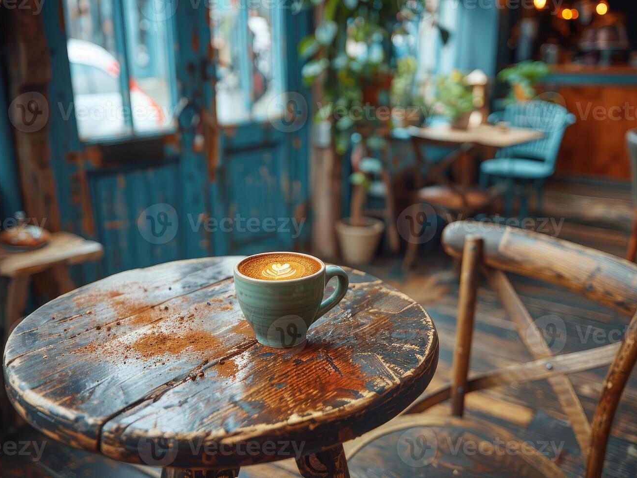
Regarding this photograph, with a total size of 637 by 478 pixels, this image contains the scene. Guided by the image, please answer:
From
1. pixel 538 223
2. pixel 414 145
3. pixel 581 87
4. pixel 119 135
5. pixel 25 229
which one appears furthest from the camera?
pixel 581 87

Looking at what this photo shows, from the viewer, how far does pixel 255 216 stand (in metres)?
3.28

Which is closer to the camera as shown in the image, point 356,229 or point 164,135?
point 164,135

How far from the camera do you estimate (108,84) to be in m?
2.37

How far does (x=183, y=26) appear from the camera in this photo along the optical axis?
8.54 ft

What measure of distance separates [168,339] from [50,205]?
59.8 inches

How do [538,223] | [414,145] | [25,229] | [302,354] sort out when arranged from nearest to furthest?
[302,354], [25,229], [414,145], [538,223]

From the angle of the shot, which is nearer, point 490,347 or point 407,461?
point 407,461

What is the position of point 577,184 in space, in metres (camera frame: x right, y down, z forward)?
(2.70, -0.57, 5.77)

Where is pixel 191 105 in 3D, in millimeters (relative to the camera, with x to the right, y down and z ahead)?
(-619, -651, 2700)

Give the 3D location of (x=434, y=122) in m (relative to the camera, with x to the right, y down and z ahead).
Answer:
(0.87, -0.88, 4.16)

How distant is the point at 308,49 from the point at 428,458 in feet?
8.26

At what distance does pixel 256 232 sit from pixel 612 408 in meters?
2.49

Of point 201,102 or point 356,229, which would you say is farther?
point 356,229

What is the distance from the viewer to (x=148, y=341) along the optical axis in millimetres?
854

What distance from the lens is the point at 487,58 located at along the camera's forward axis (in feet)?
17.3

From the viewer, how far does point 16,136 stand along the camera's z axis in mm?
1994

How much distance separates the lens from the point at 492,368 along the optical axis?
231 centimetres

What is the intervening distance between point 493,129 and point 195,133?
6.67ft

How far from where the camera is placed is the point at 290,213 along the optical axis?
3524 millimetres

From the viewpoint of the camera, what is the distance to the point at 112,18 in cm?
234

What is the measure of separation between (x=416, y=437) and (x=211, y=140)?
207 centimetres

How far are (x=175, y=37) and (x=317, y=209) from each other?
4.73 ft
